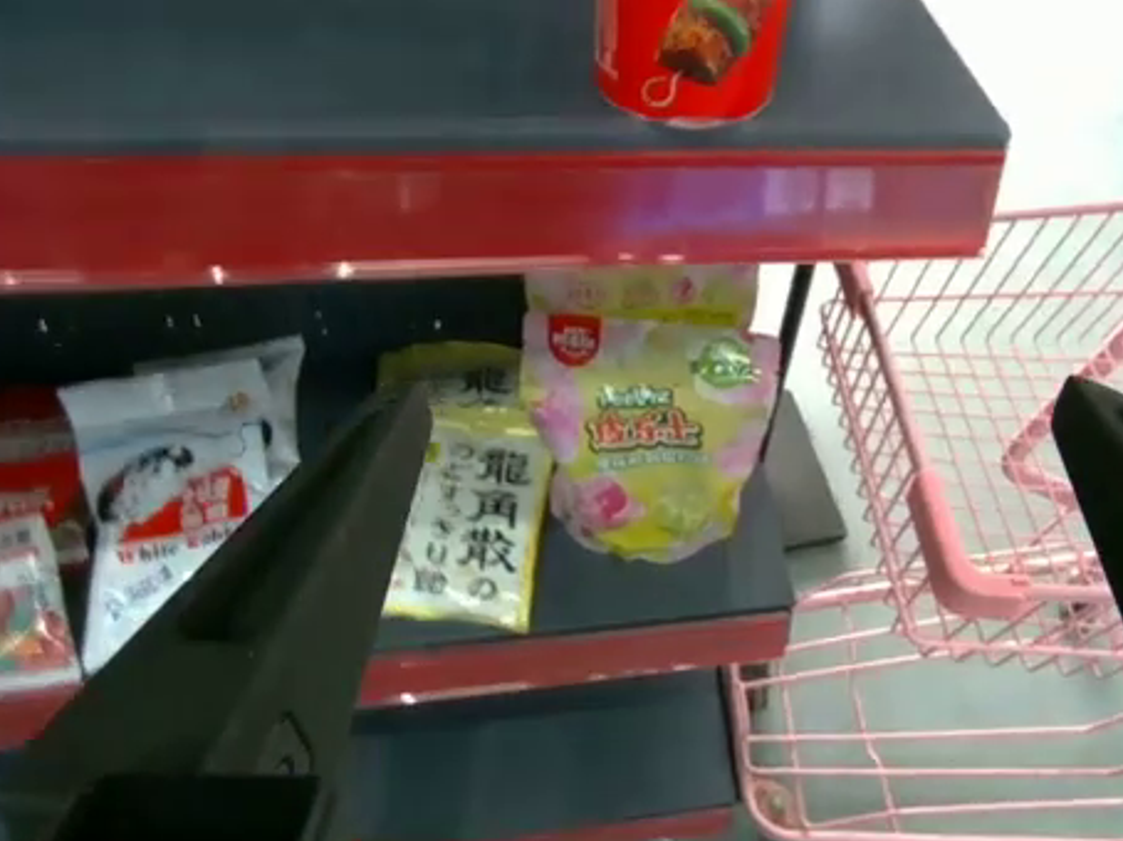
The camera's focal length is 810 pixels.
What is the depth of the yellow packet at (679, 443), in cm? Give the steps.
Real span ~ 15.3 cm
Opposite edges: (540, 431), (757, 451)
Apparent span = sqrt((757 - 540)**2 + (451 - 431)**2) = 218 px
Depth = focal length * real span / apparent span = 810 * 15.3 / 218 = 56.8 cm
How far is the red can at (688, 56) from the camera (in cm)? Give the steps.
Real span ~ 6.2 cm
Opposite edges: (597, 56), (777, 56)
Apparent span = 777 - 597 = 180 px
Depth = focal length * real span / apparent span = 810 * 6.2 / 180 = 27.9 cm
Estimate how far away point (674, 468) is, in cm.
58.1
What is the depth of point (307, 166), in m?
0.266
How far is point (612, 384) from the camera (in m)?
0.546
